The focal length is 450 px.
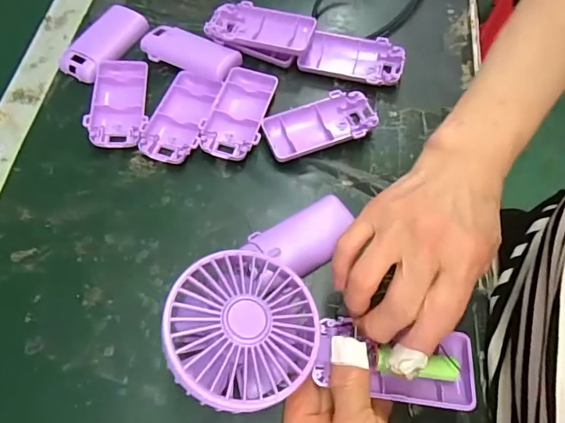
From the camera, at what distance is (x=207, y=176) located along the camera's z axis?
372mm

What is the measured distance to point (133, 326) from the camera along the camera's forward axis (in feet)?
1.03

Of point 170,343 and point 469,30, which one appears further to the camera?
point 469,30

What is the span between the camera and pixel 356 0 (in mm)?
480

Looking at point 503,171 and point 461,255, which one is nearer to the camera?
point 461,255

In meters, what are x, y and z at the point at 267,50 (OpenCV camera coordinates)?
(-0.014, -0.148, 0.409)

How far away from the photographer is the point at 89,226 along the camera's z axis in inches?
13.73

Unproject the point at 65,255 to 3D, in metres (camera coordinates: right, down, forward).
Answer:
(-0.168, 0.034, 0.339)

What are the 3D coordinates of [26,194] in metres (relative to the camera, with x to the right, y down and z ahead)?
(-0.210, -0.014, 0.361)

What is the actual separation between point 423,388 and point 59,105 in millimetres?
383

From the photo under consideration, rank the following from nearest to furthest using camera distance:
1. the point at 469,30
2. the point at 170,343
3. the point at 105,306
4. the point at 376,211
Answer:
the point at 170,343 < the point at 376,211 < the point at 105,306 < the point at 469,30

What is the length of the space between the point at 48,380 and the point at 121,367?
0.05 meters

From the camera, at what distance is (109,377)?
298 mm

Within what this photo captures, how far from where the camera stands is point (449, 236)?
23.7cm

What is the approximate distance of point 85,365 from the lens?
302 millimetres

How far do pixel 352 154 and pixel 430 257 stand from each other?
0.522 ft

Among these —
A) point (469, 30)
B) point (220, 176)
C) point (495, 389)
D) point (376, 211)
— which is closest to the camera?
point (376, 211)

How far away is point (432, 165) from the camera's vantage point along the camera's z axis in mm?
282

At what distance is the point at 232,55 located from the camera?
1.365 ft

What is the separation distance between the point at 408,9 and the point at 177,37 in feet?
0.78

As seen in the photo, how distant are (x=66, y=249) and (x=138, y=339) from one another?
0.308 ft

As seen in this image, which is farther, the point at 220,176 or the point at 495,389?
the point at 220,176

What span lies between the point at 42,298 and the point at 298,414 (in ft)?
0.68
